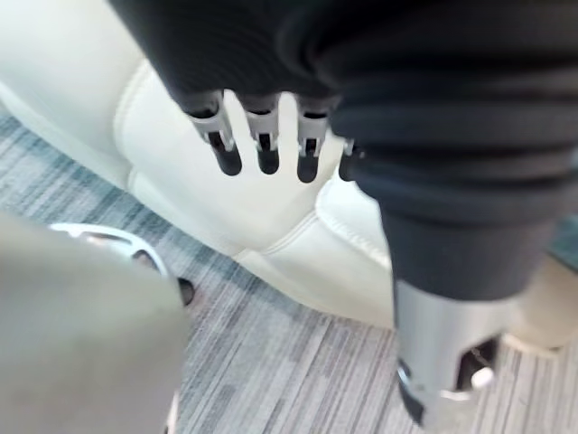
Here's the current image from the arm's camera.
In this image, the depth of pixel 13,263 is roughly 11 centimetres.
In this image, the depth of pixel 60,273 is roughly 13 centimetres.
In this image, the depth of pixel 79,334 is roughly 12 centimetres.
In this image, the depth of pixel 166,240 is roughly 57 centimetres.
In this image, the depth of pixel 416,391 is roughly 8 centimetres.
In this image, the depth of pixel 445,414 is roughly 8 centimetres.
